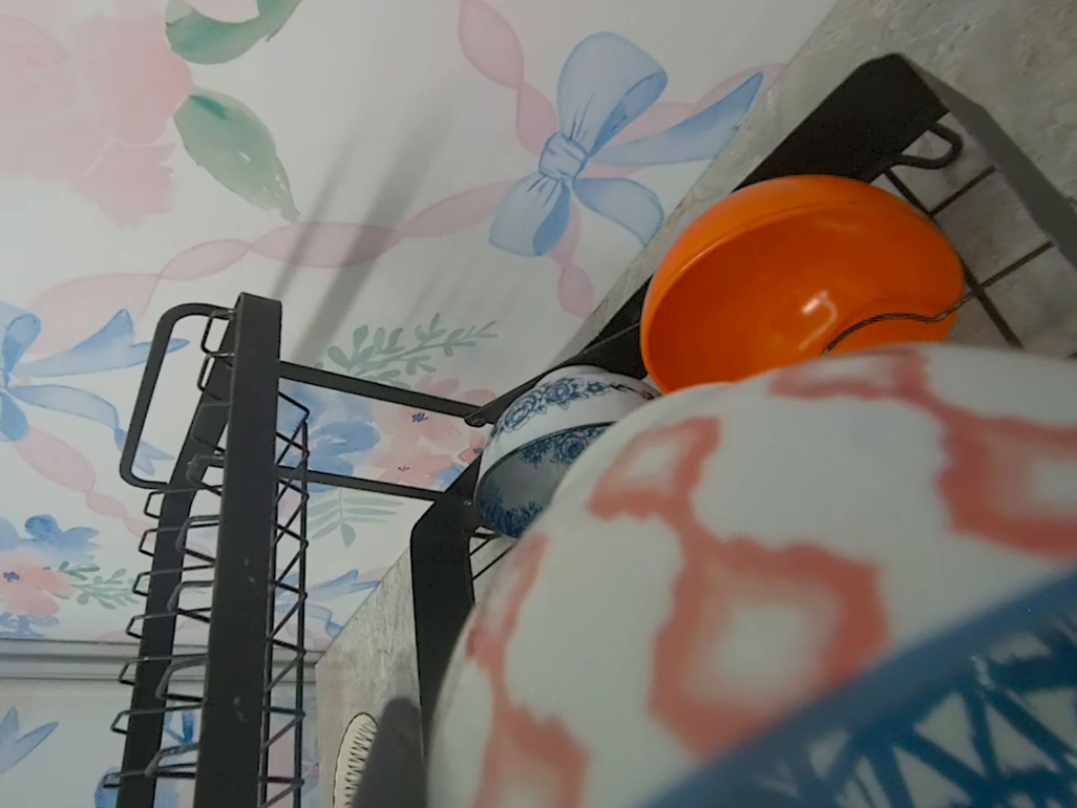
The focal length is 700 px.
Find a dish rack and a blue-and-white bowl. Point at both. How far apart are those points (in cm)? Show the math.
Dish rack: at (213, 723), depth ≈ 20.5 cm
Blue-and-white bowl: at (563, 412), depth ≈ 32.0 cm
Gap across the image ≈ 14.1 cm
Depth gap = 32.0 − 20.5 = 11.5 cm
Distance = √(gap across the image² + depth gap²) = √(14.1² + 11.5²) = 18.2 cm
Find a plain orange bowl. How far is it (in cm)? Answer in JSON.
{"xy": [807, 255], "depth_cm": 26.9}
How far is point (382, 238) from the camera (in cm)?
45.1
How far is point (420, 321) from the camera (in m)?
0.51
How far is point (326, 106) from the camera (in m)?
0.39
